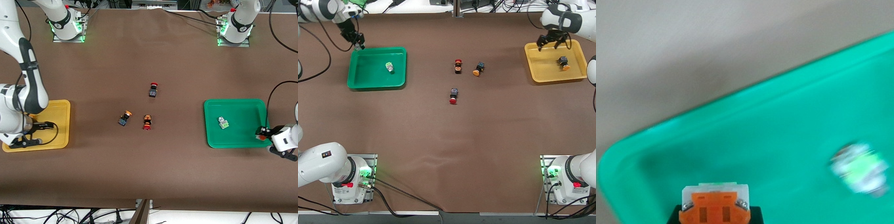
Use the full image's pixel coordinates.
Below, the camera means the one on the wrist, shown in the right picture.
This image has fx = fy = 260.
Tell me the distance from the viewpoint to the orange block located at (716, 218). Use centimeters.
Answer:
12.5
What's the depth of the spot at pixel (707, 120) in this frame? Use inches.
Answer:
8.5
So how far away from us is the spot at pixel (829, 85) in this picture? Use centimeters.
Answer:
26.1
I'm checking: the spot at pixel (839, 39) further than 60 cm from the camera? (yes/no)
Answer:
no
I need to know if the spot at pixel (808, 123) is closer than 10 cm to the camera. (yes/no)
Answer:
no
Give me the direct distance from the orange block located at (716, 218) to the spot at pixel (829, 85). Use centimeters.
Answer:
18.7
